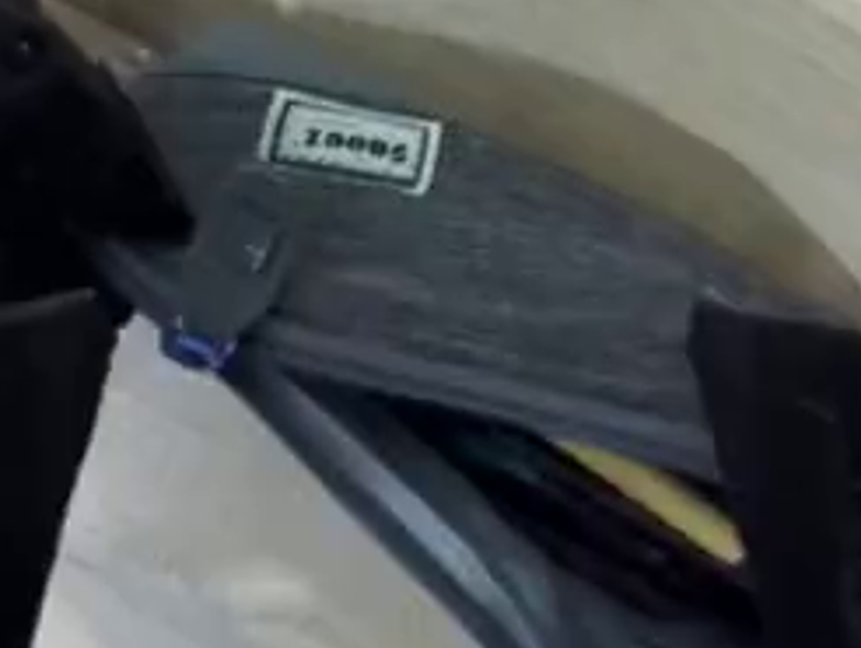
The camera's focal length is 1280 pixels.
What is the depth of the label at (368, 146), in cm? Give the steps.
True size ≈ 3.7 cm
Endpoints: (263, 124), (434, 160)
Apparent size = √((434 − 263)² + (160 − 124)²) = 175 px
Depth = focal length × true size ÷ apparent size = 1280 × 3.7 ÷ 175 = 27.1 cm
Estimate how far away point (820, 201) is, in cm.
30.6
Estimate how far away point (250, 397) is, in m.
0.239
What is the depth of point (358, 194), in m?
0.261
